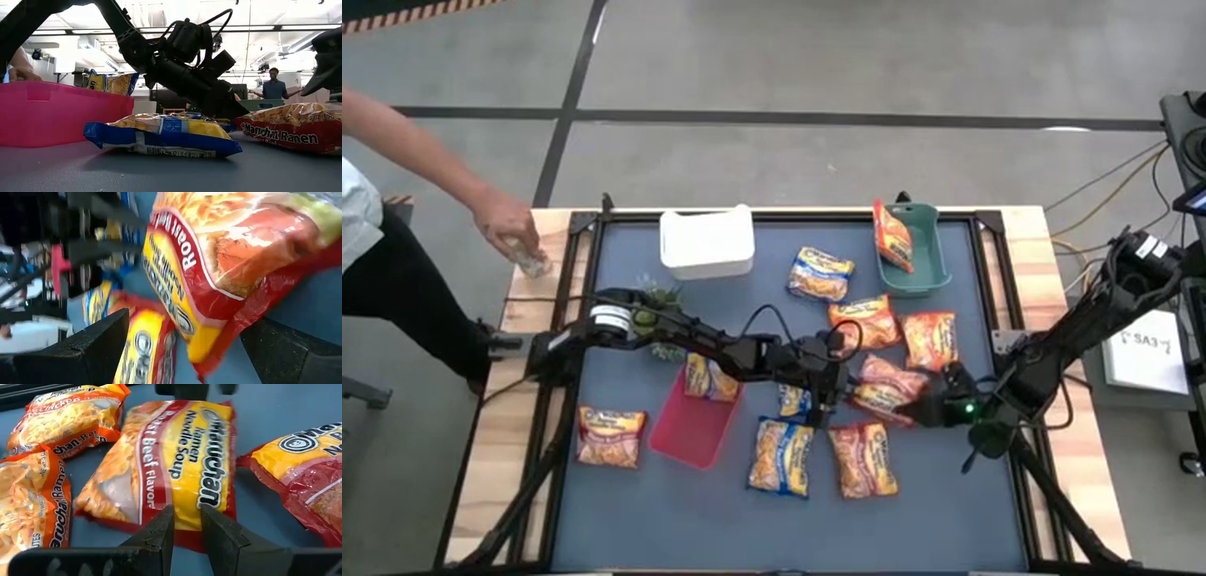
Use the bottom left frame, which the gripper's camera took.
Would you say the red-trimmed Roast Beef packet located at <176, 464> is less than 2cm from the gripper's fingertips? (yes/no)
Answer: No
